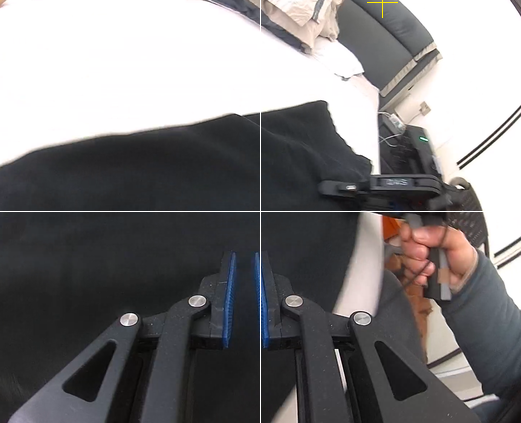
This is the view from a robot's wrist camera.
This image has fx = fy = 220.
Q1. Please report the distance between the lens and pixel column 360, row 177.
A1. About 32.1cm

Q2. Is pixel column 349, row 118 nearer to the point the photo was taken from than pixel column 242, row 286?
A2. No

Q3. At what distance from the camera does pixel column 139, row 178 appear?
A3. About 14.6cm

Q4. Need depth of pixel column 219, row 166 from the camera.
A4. About 19.4cm

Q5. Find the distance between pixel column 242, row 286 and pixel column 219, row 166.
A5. About 10.5cm

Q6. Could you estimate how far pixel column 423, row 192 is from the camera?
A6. About 18.5cm

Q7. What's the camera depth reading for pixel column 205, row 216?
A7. About 17.3cm

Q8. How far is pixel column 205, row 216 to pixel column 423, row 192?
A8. About 21.5cm

